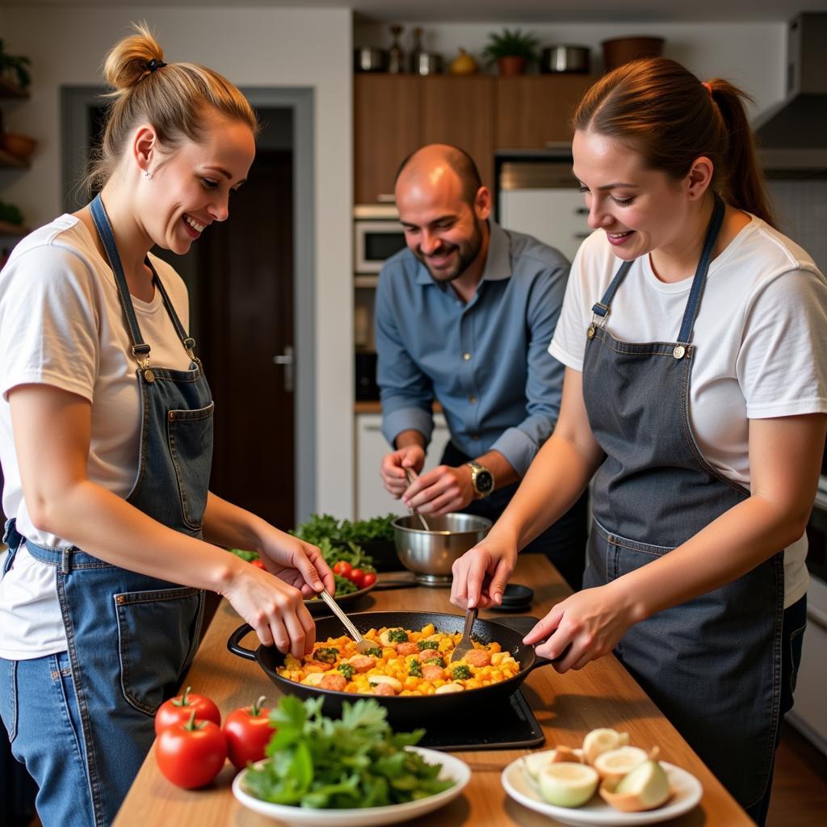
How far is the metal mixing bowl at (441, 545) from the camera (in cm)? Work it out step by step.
Edge pixels: (391, 525), (492, 525)
Actual size ≈ 19.1 cm
Size in the image = 492 - 391 = 101 px
Focal length ≈ 1000 px
Depth = focal length × actual size / size in the image = 1000 × 19.1 / 101 = 189.1 cm
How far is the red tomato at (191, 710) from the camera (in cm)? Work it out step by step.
Edge pixels: (154, 721), (219, 711)
Actual size ≈ 7.6 cm
Size in the image = √((219 - 154)² + (721 - 711)²) = 66 px
Depth = focal length × actual size / size in the image = 1000 × 7.6 / 66 = 115.2 cm
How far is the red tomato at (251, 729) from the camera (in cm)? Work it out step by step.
Edge pixels: (227, 748), (273, 727)
Actual size ≈ 5.6 cm
Size in the image = √((273 - 227)² + (748 - 727)²) = 51 px
Depth = focal length × actual size / size in the image = 1000 × 5.6 / 51 = 109.8 cm
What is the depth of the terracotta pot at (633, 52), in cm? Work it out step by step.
Edge pixels: (601, 57), (665, 41)
Actual size ≈ 33.2 cm
Size in the image = √((665 - 601)² + (57 - 41)²) = 66 px
Depth = focal length × actual size / size in the image = 1000 × 33.2 / 66 = 503.0 cm
